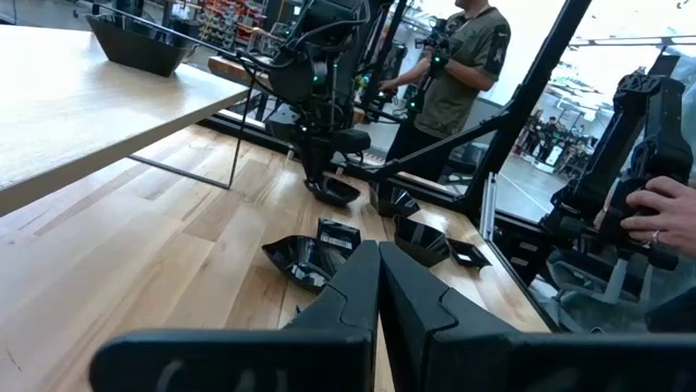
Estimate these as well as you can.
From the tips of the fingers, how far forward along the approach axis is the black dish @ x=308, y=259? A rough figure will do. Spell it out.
Ten inches

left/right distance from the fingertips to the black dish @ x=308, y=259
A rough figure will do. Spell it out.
Left two inches

